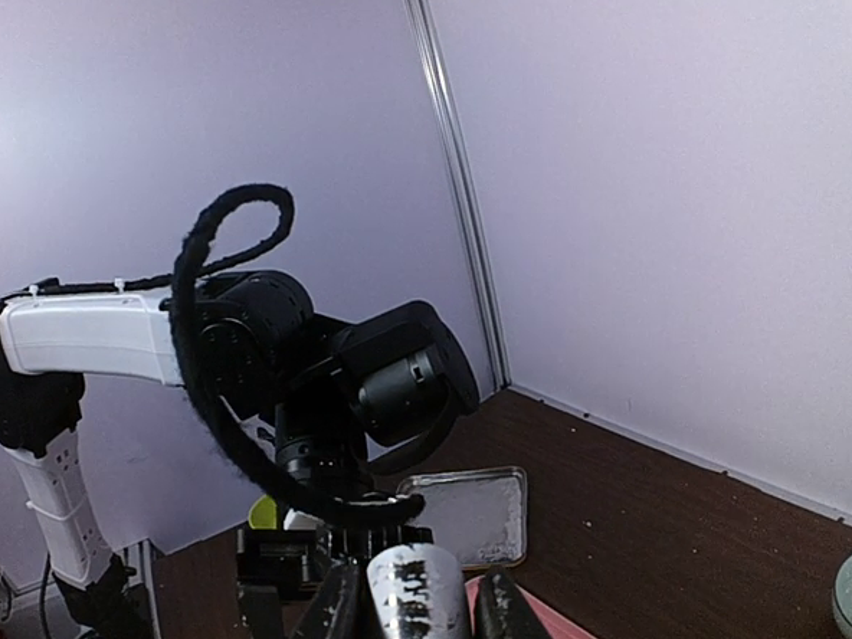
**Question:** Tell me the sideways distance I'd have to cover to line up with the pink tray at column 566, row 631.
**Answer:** For the pink tray at column 566, row 631: 15.0 cm to the right.

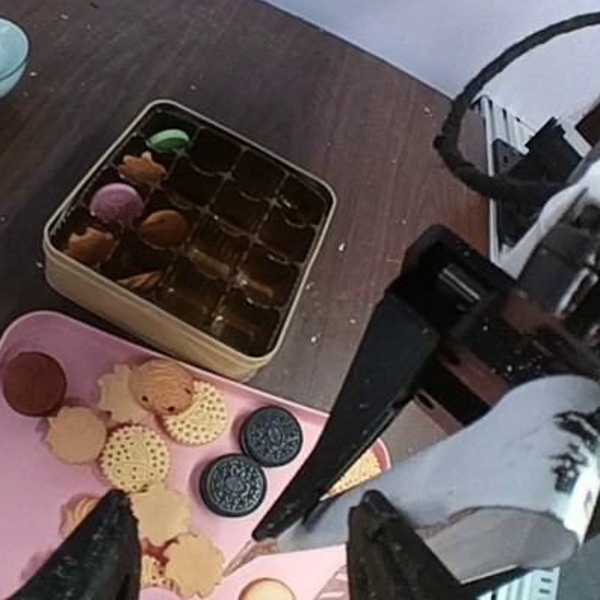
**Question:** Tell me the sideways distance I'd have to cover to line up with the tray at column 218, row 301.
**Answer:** For the tray at column 218, row 301: 2.0 cm to the left.

